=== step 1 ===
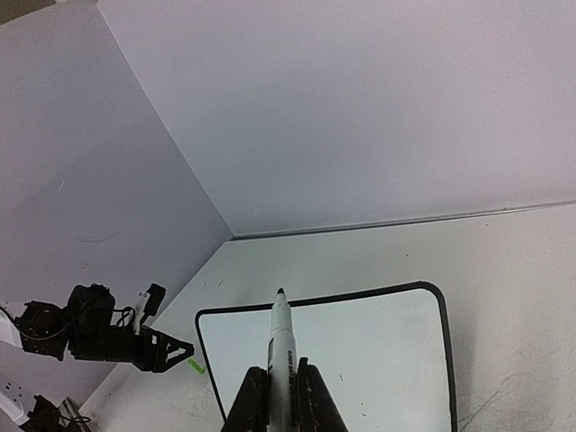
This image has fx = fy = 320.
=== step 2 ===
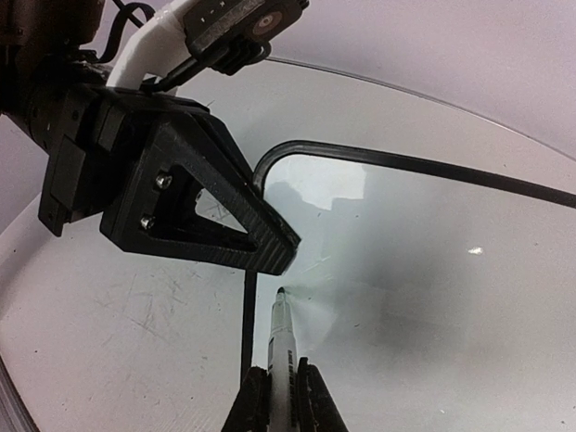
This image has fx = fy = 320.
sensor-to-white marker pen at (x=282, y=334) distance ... 10.7 cm
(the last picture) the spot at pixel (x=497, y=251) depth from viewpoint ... 10.9 cm
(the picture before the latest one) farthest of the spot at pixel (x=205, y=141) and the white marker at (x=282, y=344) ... The spot at pixel (x=205, y=141)
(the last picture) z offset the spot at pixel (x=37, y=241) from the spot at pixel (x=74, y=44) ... 25.4 cm
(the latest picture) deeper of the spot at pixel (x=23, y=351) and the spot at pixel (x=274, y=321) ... The spot at pixel (x=23, y=351)
